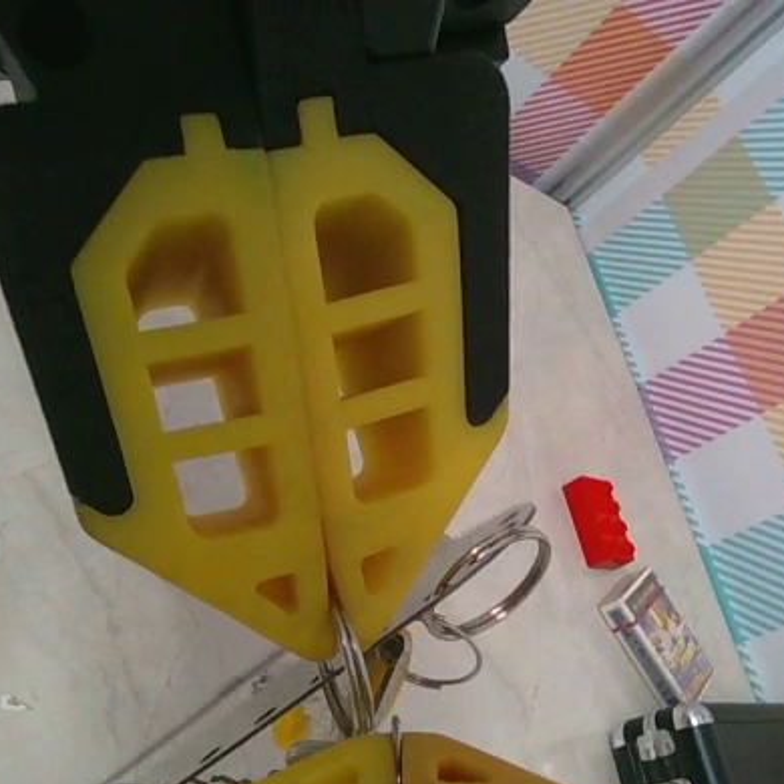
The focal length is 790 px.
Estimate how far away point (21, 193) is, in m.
0.068
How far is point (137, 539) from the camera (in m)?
0.085
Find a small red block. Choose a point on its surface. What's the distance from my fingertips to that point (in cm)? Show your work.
Where the fingertips would meet: pixel (399, 783), depth ≈ 9.3 cm
Small red block: pixel (608, 547), depth ≈ 54.7 cm
Ahead = object depth - fingertip depth = 54.7 - 9.3 = 45.4 cm
Right of the fingertips ≈ 15.2 cm
Down from the fingertips ≈ 0.8 cm
Straight-line distance = sqrt(ahead^2 + right^2 + down^2) = sqrt(45.4^2 + 15.2^2 + 0.8^2) = 47.9 cm
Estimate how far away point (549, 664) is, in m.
0.476
